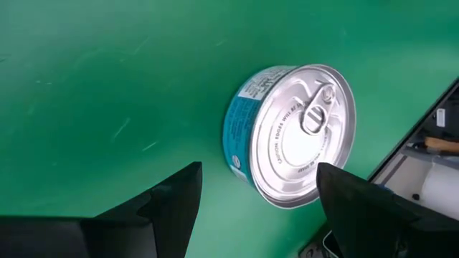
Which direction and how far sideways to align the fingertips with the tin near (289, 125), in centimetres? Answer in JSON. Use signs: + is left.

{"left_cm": -2.3}

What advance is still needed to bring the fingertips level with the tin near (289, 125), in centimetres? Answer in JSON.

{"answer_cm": 2.9}

